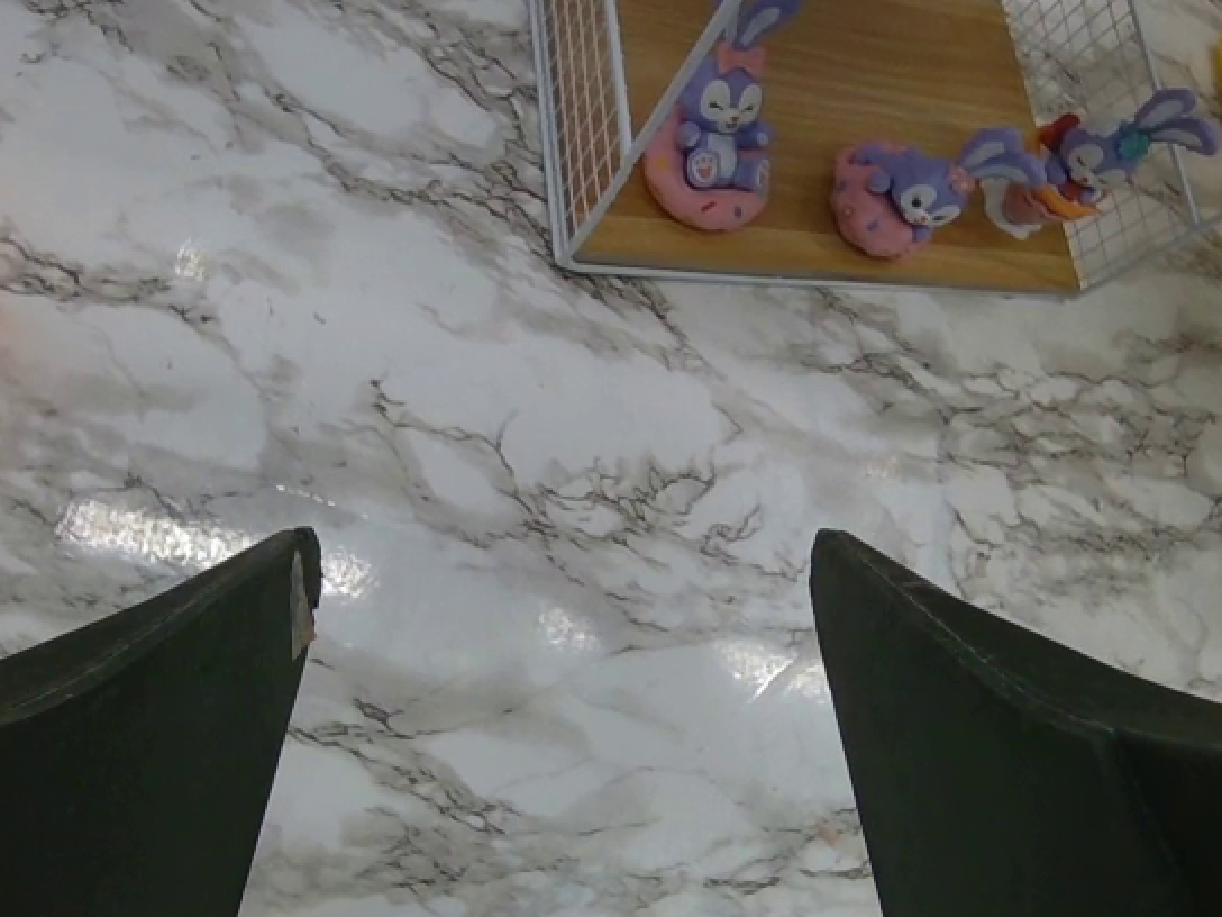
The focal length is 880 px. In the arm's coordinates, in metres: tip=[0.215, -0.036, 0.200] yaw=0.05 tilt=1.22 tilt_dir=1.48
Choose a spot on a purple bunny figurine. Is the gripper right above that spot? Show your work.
Purple bunny figurine: at (719, 106)
Going straight down, the gripper lands at: (404, 650)
Offset right in the picture ≈ 0.107 m
Offset up in the picture ≈ 0.219 m
Picture right, in the arm's axes = (cos(yaw), sin(yaw)) = (cos(0.05), sin(0.05)) = (0.999, 0.050)
Picture up, in the arm's axes = (-sin(yaw), cos(yaw)) = (-0.050, 0.999)
Move = offset right × picture right + offset up × picture up = 0.107 × (0.999, 0.050) + 0.219 × (-0.050, 0.999) = (0.096, 0.224) m
New position = tip + move = (0.215, -0.036) + (0.096, 0.224) = (0.311, 0.188) m
Distance to move = √(0.096² + 0.224²) = 0.244 m
Lined up (within 0.02 m)? 0.244 ≥ 0.02, so no
